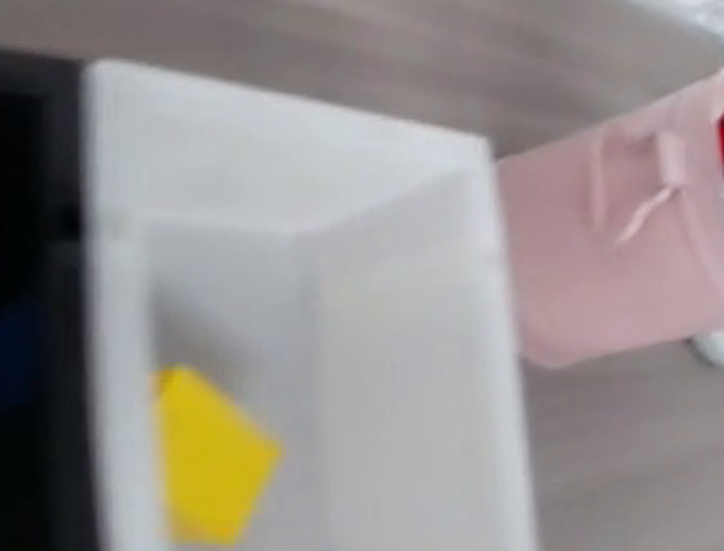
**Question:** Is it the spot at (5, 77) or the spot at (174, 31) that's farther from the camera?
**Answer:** The spot at (174, 31)

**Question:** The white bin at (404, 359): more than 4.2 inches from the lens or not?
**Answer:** Yes

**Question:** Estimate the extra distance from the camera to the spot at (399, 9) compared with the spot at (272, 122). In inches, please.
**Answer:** 6.1 inches

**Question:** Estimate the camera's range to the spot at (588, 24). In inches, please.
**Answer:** 18.3 inches

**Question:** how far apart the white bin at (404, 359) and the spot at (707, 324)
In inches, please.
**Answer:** 4.8 inches

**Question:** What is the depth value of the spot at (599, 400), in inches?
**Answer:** 15.6 inches

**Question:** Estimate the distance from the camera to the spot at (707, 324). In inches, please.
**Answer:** 12.3 inches

